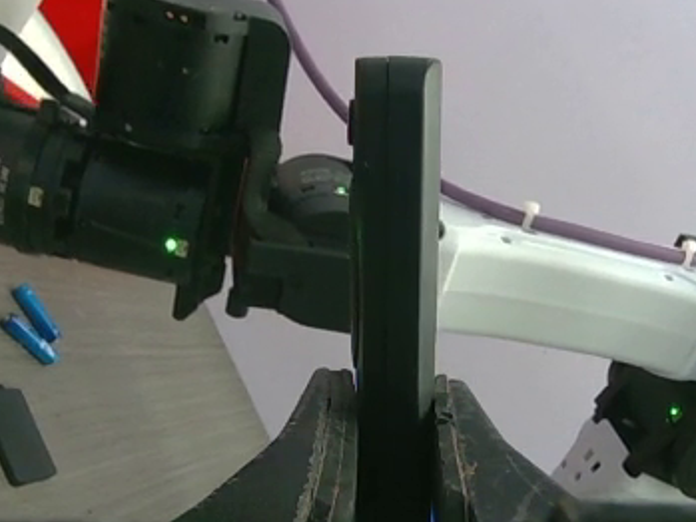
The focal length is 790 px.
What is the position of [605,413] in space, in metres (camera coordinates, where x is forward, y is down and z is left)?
(0.459, 0.092, -0.155)

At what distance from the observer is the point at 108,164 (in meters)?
0.310

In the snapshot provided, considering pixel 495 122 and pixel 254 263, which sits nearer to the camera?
pixel 254 263

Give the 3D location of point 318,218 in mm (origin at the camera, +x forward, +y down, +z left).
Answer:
(317, -17, 12)

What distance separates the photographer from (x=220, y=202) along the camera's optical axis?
1.041 ft

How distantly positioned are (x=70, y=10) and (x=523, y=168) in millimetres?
497

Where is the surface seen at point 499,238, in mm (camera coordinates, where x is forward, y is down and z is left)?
(350, -10, -68)

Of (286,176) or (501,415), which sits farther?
(501,415)

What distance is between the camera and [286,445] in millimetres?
105

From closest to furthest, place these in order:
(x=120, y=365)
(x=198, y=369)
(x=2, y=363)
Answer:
1. (x=2, y=363)
2. (x=120, y=365)
3. (x=198, y=369)

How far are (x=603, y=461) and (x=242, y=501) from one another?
40.7 centimetres

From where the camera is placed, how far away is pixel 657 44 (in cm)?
86.1

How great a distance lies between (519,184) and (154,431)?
0.479 m

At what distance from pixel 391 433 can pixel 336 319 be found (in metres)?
0.202

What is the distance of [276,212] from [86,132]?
7.9cm

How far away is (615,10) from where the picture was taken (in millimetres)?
875

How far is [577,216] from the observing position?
0.853 meters

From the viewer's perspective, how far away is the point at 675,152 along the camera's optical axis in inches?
33.17

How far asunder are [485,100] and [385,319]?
2.663 feet

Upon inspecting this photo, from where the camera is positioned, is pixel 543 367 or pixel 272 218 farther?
pixel 543 367

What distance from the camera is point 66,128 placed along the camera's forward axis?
0.315 metres

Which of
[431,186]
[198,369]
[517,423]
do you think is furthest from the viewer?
[517,423]

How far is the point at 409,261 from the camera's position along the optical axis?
0.113m
